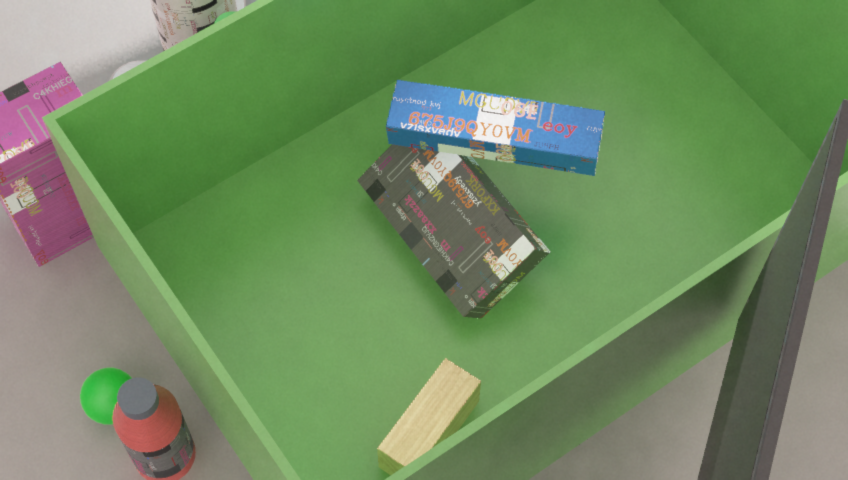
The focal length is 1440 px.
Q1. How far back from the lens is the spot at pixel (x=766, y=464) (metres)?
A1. Around 0.8 m

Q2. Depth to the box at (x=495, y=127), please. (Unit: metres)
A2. Around 1.2 m

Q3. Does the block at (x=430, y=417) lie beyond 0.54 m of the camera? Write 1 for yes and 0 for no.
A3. 1

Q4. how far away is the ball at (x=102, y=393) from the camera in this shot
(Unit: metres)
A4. Around 1.2 m

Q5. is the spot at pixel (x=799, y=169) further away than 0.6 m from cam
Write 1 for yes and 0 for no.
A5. 1

